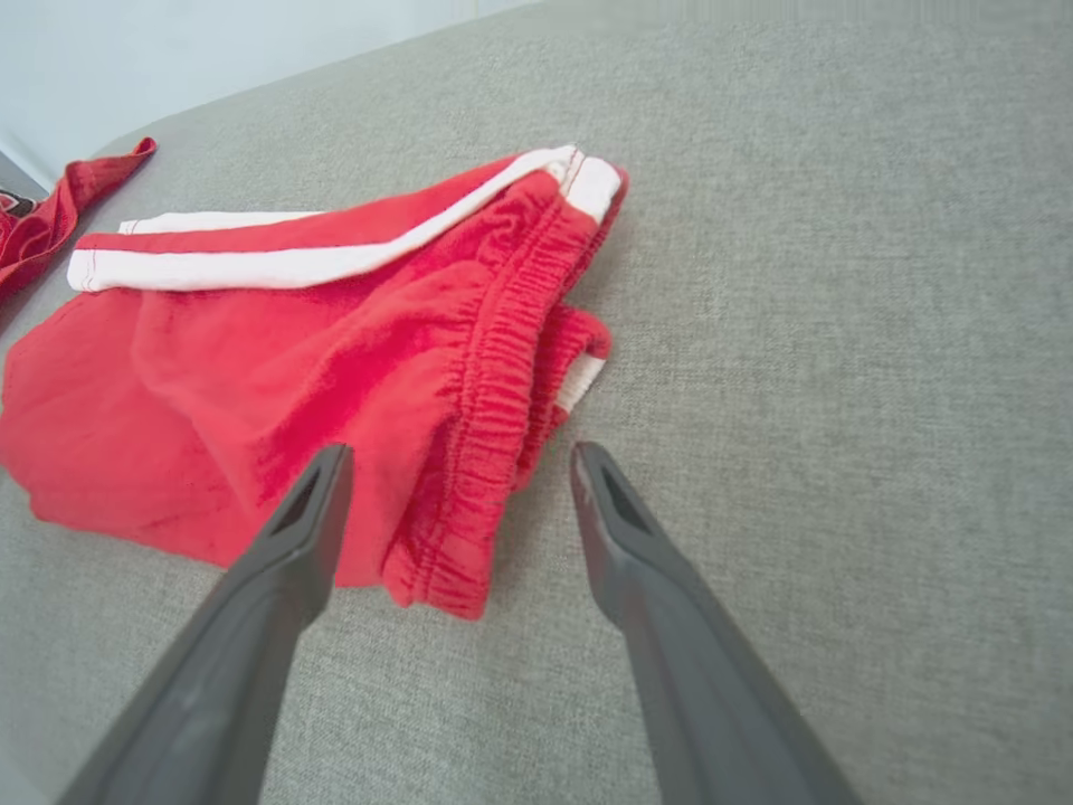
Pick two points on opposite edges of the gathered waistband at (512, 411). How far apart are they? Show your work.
True size ≈ 12.3 cm
Edges: (441, 609), (603, 162)
Size in pixels = √((603 - 441)² + (609 - 162)²) = 475 px
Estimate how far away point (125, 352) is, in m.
0.242
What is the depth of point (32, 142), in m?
0.852
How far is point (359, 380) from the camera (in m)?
0.146
